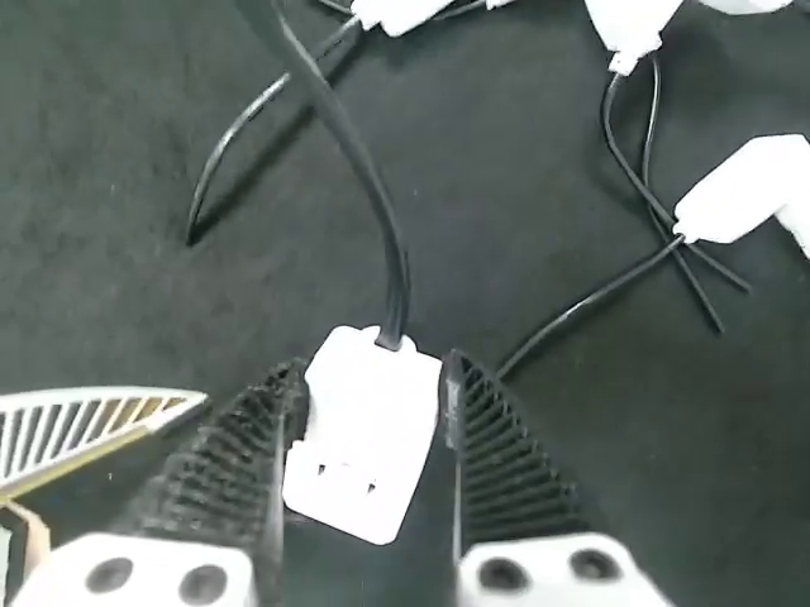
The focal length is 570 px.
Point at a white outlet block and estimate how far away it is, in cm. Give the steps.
Location: (361, 436)
Edge pixels: (329, 525), (387, 351)
Size in pixels = sqrt((387 - 329)^2 + (525 - 351)^2) = 183 px
True size: about 4.3 cm
Distance = focal length * true size / size in pixels = 570 * 4.3 / 183 = 13.4 cm
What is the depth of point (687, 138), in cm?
25.3
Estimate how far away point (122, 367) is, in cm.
26.0
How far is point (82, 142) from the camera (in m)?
0.25
